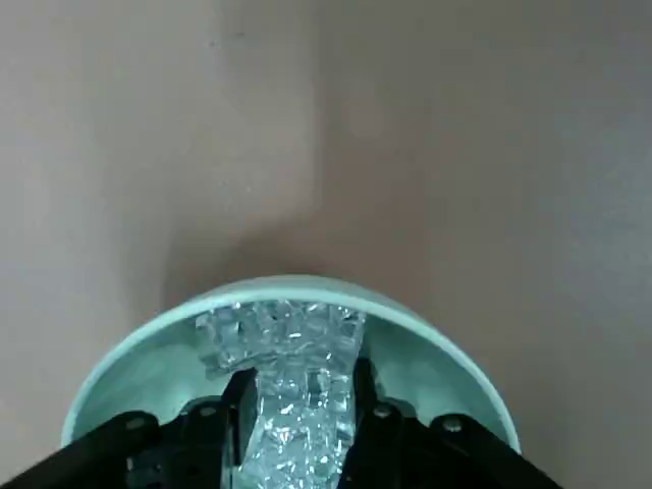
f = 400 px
1. distance from the pale green bowl near x=448, y=357 to the surface at x=434, y=437? Give it in inches. No need to be exact.
about 1 inch
2. Let me know the depth of the ice cube near x=289, y=402. Give it in inches. No need to be exact.
about 6 inches
3. depth check: the pale green bowl near x=448, y=357 vs the surface at x=243, y=147, which is farther
the surface at x=243, y=147
4. How far does the camera sit from the surface at x=584, y=303? Give it in inches. No need to be exact.
about 6 inches
5. How far into the scene is the surface at x=434, y=437, counting from the camera? Give it in inches. No need to be exact.
about 4 inches
